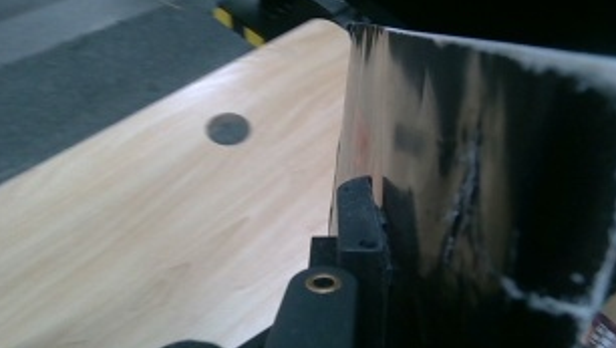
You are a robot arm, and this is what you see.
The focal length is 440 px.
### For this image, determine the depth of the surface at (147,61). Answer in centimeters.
about 144 cm

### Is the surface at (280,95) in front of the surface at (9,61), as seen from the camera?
yep

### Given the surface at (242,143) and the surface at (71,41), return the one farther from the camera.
the surface at (71,41)

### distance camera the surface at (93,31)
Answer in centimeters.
about 150 cm

